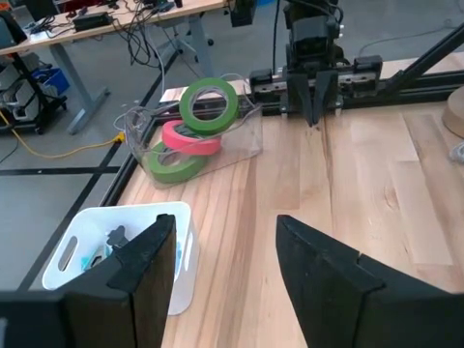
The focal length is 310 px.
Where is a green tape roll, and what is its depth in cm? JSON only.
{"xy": [207, 127], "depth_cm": 61.1}
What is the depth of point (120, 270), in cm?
6.6
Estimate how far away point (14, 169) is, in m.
2.532
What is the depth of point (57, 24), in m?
2.288
